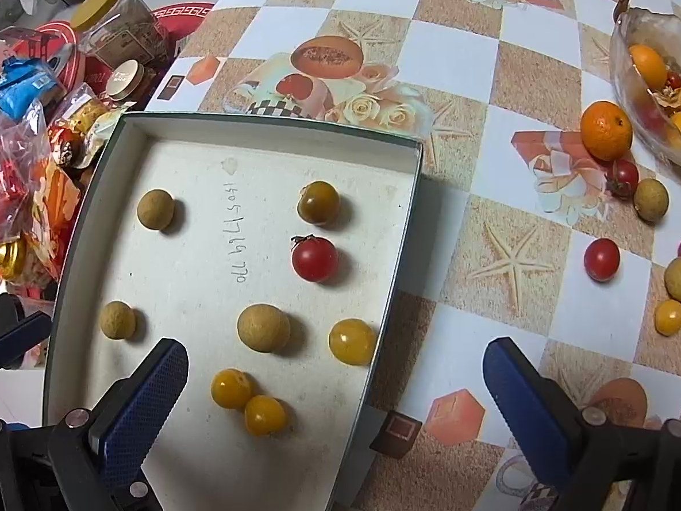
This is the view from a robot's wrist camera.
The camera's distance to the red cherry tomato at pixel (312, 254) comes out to 0.171 metres.
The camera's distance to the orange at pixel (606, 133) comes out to 0.152 metres.
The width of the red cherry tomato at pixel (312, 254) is 0.023 metres.
